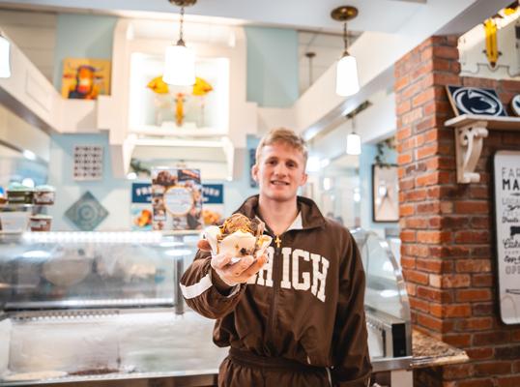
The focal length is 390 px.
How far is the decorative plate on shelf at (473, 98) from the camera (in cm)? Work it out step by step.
Edges: (446, 86), (507, 114)
Physical size ≈ 40.8 cm
Size in pixels = √((507 − 446)² + (114 − 86)²) = 67 px
Depth = focal length × physical size / size in pixels = 390 × 40.8 / 67 = 237.5 cm
